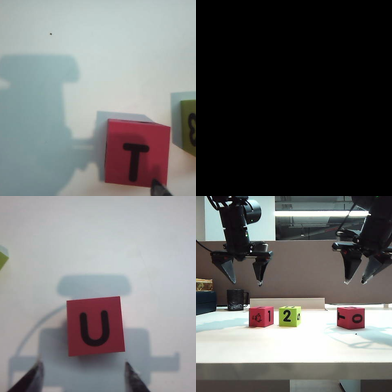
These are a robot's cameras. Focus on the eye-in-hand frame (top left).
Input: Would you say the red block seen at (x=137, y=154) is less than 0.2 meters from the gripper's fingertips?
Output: yes
